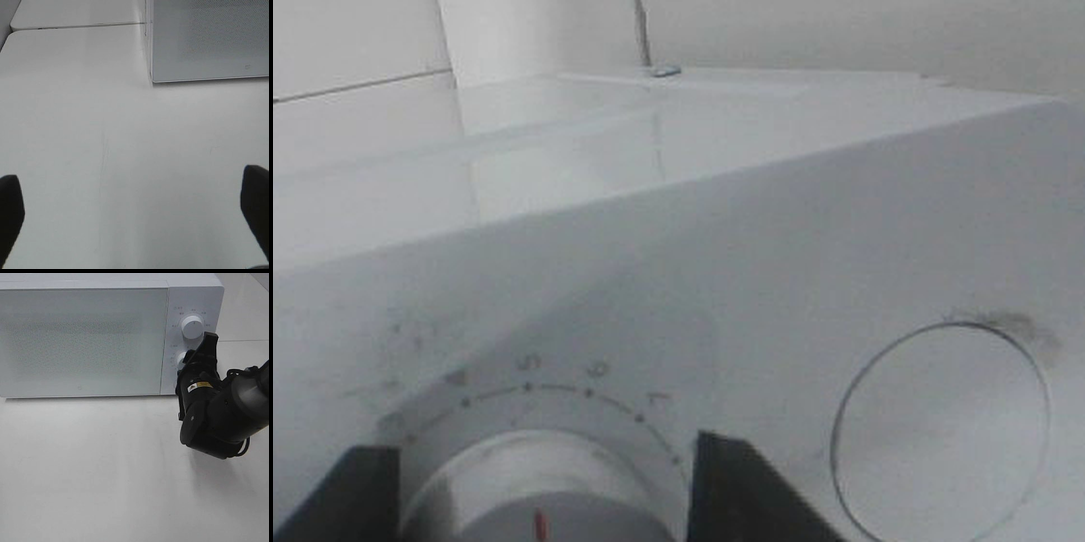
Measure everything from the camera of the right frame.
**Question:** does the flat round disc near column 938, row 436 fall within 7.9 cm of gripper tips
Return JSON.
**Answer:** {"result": true}

